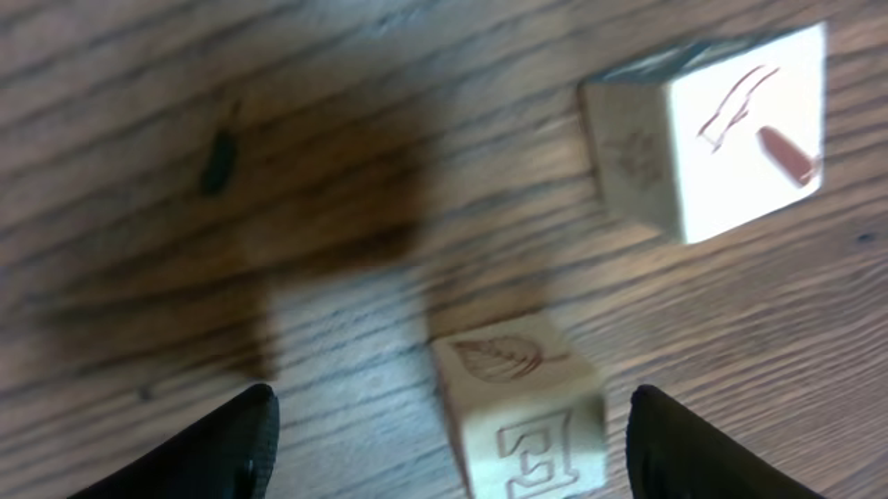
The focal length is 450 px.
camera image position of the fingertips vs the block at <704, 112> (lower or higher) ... lower
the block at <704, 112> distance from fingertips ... 7.5 centimetres
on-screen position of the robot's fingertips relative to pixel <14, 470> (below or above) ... above
